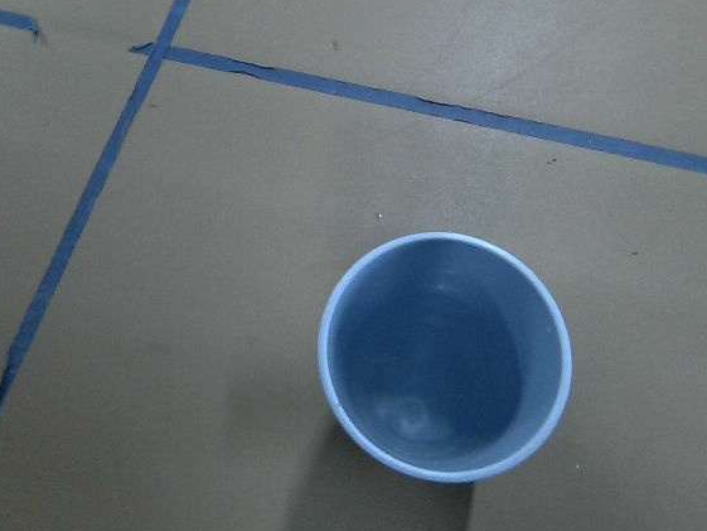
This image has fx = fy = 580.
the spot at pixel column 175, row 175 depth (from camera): 322 millimetres.
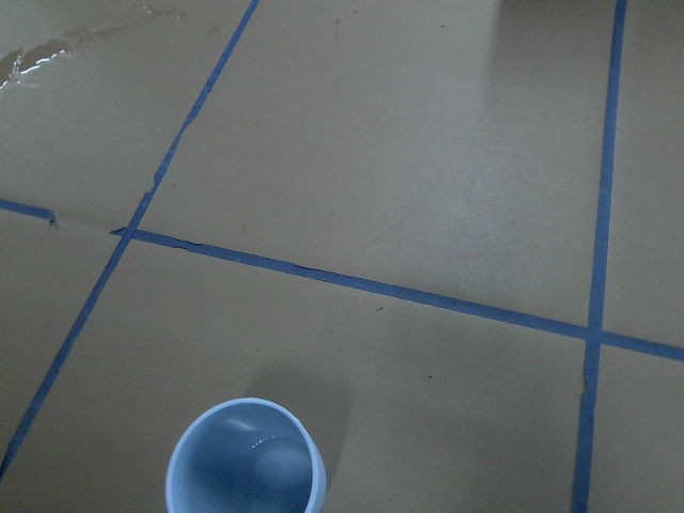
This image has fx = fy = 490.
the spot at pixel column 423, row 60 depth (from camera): 509 millimetres.
